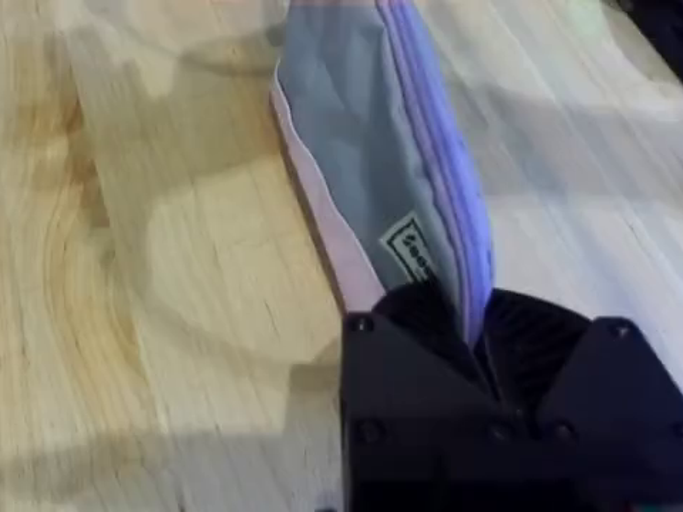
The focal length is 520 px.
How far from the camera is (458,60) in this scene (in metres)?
0.346

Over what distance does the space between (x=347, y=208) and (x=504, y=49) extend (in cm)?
21.1

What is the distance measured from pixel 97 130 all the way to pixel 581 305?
0.912ft

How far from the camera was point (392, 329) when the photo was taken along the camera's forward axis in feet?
0.533

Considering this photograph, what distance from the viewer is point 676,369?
0.268 m

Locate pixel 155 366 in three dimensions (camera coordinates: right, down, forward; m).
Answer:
(-0.084, 0.050, 0.233)

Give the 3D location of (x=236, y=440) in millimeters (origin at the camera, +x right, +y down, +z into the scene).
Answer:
(-46, 80, 224)

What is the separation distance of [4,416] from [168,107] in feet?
0.586

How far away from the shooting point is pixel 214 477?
21.6 centimetres

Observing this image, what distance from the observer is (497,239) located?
288 mm

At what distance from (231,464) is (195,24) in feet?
0.863

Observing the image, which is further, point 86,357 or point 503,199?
point 503,199

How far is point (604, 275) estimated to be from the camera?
28.7cm

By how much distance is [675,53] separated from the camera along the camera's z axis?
0.365 meters

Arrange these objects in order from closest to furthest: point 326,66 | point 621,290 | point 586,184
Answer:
point 326,66 < point 621,290 < point 586,184

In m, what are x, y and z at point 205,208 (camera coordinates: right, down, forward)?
(-0.071, -0.025, 0.272)

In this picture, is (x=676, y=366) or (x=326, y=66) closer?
(x=326, y=66)

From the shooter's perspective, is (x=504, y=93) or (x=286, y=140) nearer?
(x=286, y=140)

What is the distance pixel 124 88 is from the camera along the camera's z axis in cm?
29.9

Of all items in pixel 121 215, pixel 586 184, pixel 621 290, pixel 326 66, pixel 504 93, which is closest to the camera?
pixel 326 66

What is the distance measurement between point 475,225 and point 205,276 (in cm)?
13.9

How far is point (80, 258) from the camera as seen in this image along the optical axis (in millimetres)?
250

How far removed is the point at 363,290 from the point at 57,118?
0.653ft
